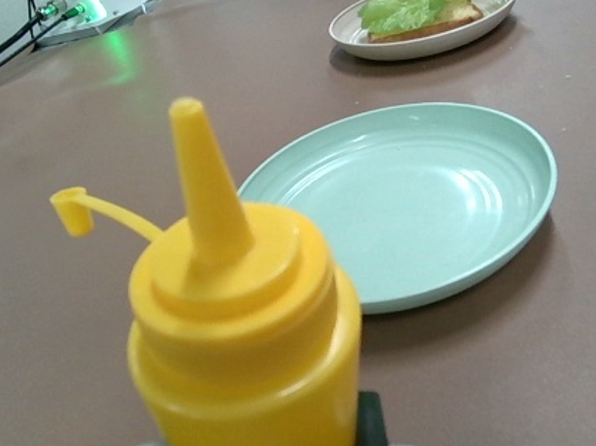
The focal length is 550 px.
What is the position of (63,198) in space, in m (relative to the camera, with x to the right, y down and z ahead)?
(-0.072, -0.008, 0.174)

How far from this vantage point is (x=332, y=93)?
20.78 inches

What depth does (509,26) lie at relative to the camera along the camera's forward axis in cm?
53.4

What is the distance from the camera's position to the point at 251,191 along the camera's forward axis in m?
0.38

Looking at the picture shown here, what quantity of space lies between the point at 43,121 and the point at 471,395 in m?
0.65

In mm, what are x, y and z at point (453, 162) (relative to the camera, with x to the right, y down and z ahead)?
(104, -40, 362)

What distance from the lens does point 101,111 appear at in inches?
26.67

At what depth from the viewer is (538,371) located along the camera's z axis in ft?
0.76

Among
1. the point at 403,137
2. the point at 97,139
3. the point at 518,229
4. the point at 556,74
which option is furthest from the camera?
the point at 97,139

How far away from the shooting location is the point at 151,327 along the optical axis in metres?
0.09

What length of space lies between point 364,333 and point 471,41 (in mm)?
368

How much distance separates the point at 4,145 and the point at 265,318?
69.4 cm

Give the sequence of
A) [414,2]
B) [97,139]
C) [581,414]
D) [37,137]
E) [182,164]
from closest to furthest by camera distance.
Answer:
[182,164]
[581,414]
[414,2]
[97,139]
[37,137]

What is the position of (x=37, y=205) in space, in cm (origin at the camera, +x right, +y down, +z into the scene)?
(-23.8, -1.6, 51.8)

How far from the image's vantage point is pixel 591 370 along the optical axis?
0.22m

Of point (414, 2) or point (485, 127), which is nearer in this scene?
point (485, 127)

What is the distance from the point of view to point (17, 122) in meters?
0.73

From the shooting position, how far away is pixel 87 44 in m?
0.99

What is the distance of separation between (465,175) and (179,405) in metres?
0.29

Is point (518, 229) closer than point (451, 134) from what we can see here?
Yes

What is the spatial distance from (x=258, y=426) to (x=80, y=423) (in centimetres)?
23.4

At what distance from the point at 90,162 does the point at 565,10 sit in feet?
1.63

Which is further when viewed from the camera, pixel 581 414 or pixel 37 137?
pixel 37 137
